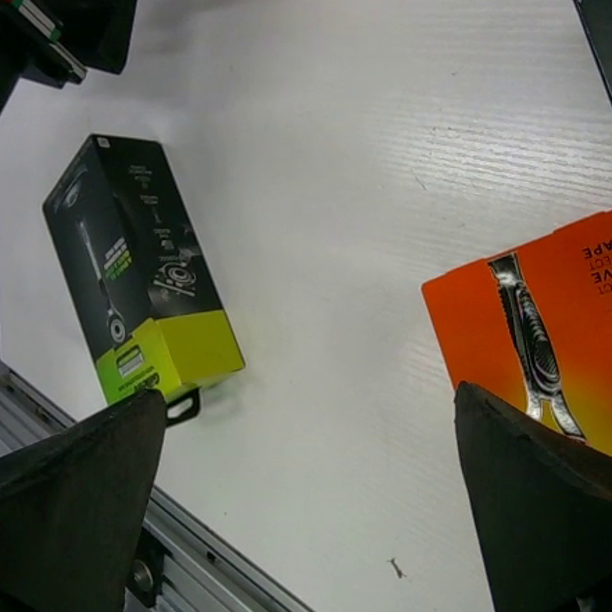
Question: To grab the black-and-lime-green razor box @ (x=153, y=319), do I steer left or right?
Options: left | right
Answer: left

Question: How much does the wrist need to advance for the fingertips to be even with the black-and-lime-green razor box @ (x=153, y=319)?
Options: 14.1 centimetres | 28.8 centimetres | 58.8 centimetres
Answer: 14.1 centimetres

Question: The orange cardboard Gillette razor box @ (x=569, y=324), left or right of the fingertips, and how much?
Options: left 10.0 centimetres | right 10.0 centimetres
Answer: right 10.0 centimetres

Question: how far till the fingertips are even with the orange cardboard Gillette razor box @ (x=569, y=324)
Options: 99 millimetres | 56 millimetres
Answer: 56 millimetres

